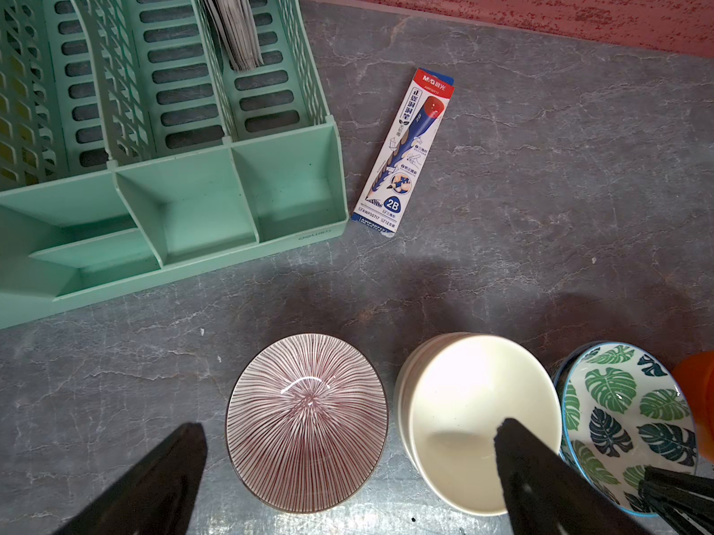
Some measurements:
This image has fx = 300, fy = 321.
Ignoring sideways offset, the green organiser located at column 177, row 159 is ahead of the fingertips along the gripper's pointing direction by 163mm.
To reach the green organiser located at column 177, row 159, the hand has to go left.
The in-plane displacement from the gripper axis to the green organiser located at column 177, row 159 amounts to 123mm to the left and 53mm up.
